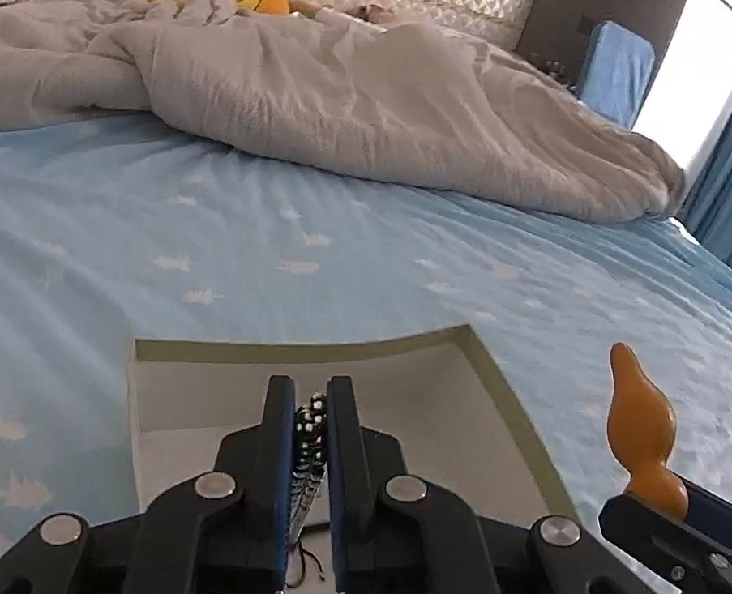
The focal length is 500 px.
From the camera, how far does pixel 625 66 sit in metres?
1.50

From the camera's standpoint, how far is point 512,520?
12.43 inches

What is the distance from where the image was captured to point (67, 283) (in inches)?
15.76

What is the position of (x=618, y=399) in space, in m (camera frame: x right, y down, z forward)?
(0.099, 0.041, 0.174)

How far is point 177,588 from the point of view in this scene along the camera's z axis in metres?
0.05

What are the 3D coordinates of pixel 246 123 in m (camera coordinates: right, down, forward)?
(-0.156, -0.231, 0.624)

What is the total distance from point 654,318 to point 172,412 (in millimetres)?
683

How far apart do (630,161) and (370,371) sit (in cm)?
82.7

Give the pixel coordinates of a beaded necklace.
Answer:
(310,434)

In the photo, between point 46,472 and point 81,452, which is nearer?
point 46,472

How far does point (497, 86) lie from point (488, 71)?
2.42 inches

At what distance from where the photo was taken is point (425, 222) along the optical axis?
2.208ft

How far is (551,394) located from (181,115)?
0.57 m

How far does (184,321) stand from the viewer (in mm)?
419

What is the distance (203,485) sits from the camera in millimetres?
75

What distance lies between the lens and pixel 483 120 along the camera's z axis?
31.39 inches

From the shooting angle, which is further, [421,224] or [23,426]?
[421,224]

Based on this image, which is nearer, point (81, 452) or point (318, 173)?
point (81, 452)
